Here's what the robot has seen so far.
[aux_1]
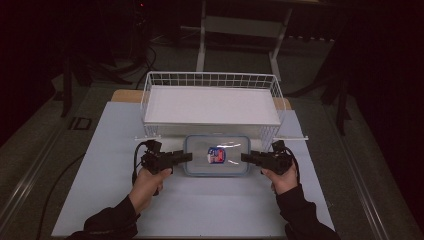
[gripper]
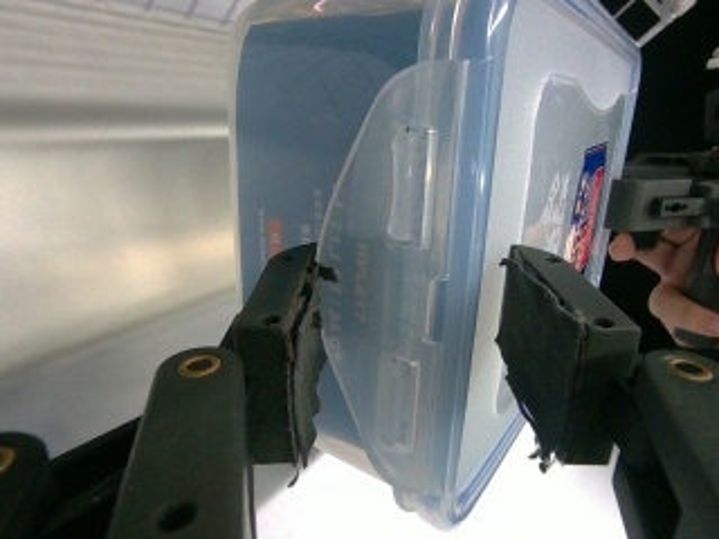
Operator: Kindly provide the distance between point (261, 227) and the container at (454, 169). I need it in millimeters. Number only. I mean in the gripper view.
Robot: 68
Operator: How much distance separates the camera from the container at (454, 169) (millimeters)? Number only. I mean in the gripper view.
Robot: 91
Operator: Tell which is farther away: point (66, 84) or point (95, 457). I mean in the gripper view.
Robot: point (66, 84)
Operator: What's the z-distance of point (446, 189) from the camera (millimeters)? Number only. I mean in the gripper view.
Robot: 92
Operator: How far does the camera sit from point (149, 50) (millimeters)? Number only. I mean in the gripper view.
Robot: 236
